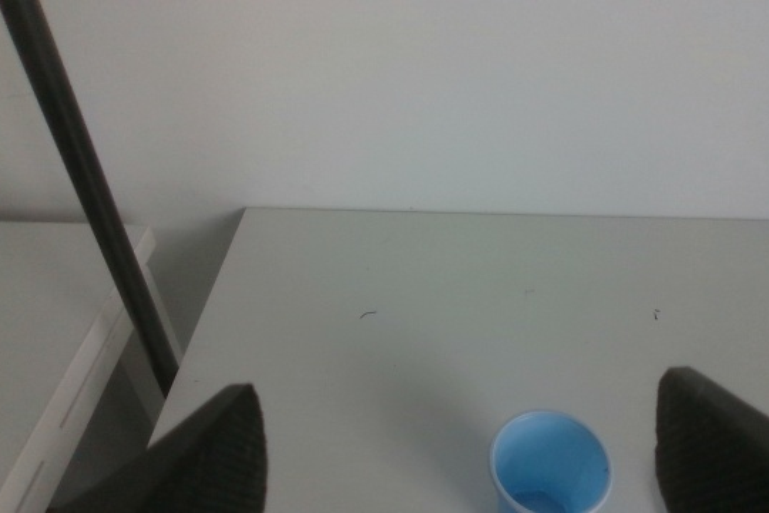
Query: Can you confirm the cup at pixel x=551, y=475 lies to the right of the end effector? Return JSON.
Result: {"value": true}
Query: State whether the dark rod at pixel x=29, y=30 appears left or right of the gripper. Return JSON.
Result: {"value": "left"}
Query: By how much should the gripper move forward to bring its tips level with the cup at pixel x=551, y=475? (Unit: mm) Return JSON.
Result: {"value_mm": 258}
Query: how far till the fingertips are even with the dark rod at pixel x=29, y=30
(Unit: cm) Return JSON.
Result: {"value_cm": 30.0}
